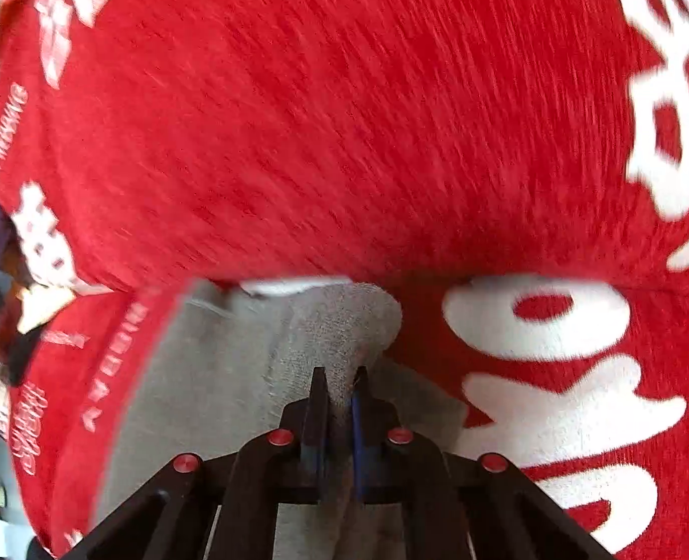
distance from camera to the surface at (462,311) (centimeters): 19
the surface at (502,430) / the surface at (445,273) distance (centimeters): 10
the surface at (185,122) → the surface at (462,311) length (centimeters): 21
